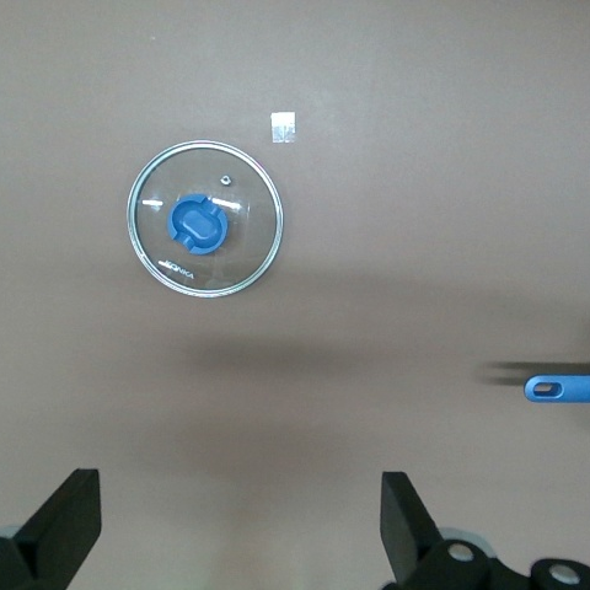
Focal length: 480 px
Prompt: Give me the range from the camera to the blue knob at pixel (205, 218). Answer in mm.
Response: 481 millimetres.

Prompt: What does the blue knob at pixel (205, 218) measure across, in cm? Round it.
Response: 6 centimetres.

